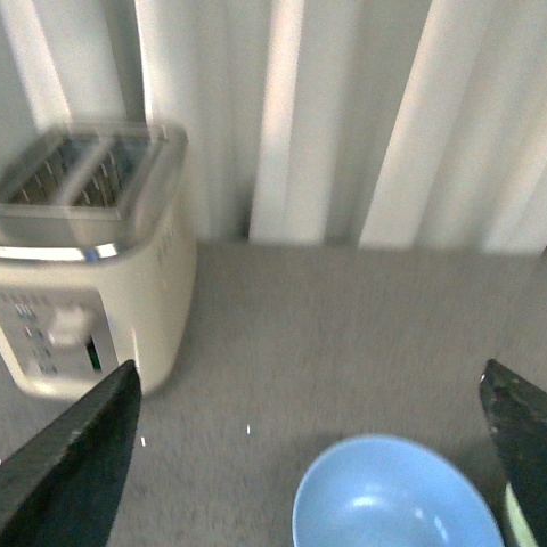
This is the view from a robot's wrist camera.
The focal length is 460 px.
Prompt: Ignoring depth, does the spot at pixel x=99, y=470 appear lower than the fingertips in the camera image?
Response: Yes.

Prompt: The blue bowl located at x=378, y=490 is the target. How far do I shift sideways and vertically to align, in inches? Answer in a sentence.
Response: The planar move that aligns the end effector with the blue bowl is 3.1 inches right and 9.5 inches down.

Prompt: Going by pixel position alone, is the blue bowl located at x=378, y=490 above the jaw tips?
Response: No.

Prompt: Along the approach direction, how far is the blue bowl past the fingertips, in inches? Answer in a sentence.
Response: The gripper's remaining advance to be level with the blue bowl is 5.5 inches.

